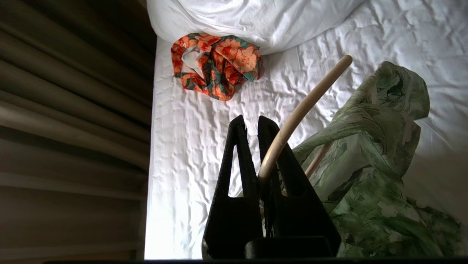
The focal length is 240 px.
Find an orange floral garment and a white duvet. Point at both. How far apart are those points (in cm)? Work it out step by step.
Orange floral garment: at (226, 58), depth ≈ 83.6 cm
White duvet: at (410, 33), depth ≈ 66.5 cm
Gap across the image ≈ 53.3 cm
Depth gap = 83.6 - 66.5 = 17.1 cm
Total distance = √(gap across the image² + depth gap²) = √(53.3² + 17.1²) = 56.0 cm
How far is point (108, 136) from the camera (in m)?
1.477
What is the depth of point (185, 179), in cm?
87.5
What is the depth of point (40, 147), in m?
1.340
